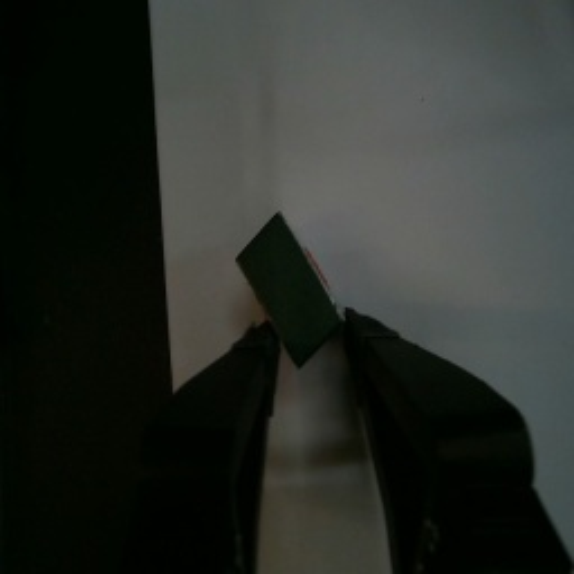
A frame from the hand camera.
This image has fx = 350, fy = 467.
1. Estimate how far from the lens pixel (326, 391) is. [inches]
It's roughly 6.2 in from the lens.
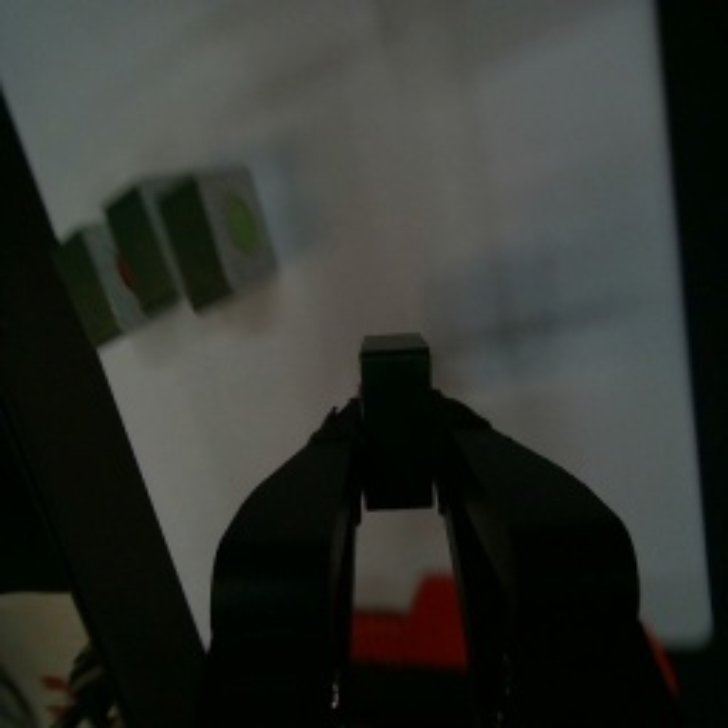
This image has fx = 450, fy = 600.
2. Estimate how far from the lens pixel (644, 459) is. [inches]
It's roughly 7.2 in from the lens.
